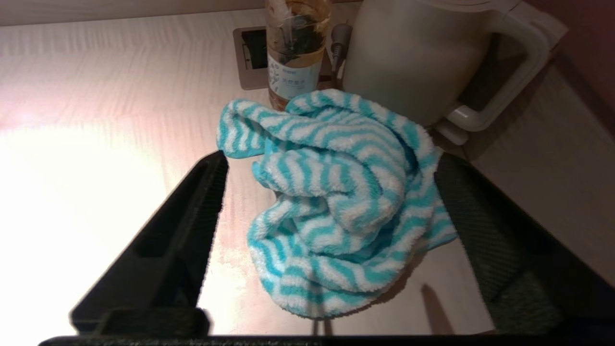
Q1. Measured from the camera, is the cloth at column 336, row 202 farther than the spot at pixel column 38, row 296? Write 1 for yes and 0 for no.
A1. 0

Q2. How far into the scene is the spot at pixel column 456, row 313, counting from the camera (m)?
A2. 0.309 m

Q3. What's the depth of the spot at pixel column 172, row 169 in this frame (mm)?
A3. 370 mm

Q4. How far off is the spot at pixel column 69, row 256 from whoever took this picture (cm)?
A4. 31.4 cm

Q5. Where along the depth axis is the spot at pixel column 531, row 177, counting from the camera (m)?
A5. 0.306 m

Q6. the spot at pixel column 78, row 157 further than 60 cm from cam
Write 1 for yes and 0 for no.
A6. 0

